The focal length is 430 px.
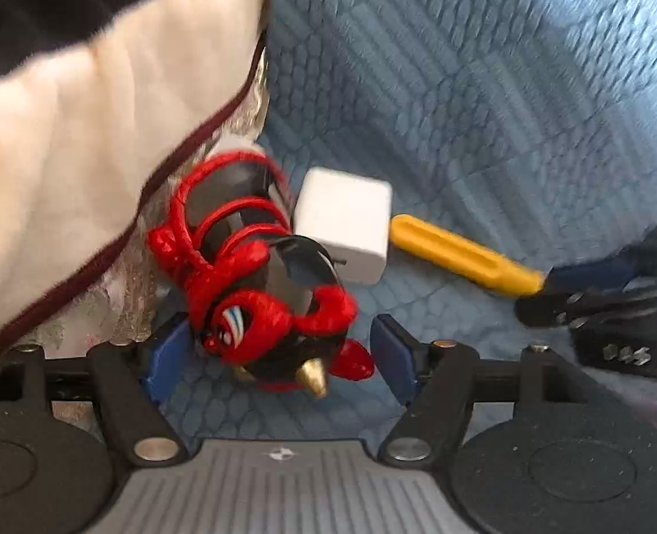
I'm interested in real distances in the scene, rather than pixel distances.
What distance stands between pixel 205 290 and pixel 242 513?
93 mm

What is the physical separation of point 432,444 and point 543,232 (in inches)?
9.41

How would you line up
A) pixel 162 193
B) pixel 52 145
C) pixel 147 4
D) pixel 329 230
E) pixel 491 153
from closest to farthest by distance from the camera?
pixel 52 145
pixel 147 4
pixel 162 193
pixel 329 230
pixel 491 153

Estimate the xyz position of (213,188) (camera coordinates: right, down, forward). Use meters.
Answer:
(-0.045, -0.031, 0.161)

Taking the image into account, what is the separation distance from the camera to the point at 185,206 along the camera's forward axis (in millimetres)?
156

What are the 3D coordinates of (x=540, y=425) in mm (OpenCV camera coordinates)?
(39, 30, 67)

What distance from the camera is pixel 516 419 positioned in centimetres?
7.0

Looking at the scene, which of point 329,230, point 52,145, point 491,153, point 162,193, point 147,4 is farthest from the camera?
point 491,153

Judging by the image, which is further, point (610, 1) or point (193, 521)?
point (610, 1)

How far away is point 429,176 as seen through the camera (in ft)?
0.857

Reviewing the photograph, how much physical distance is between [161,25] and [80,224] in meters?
0.081

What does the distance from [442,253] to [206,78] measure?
0.498 feet

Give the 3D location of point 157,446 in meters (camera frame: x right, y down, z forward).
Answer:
(-0.027, 0.031, 0.062)

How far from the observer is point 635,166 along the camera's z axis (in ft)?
0.751

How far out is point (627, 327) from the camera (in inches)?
5.32

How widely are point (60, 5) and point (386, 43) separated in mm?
174

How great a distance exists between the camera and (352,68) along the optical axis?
225 millimetres

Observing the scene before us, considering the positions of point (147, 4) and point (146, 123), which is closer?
point (147, 4)

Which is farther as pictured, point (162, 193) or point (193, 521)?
point (162, 193)

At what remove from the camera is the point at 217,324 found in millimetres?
134

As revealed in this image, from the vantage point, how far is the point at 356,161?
0.262m

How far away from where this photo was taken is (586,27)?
179 millimetres

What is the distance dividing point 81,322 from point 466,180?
0.755ft
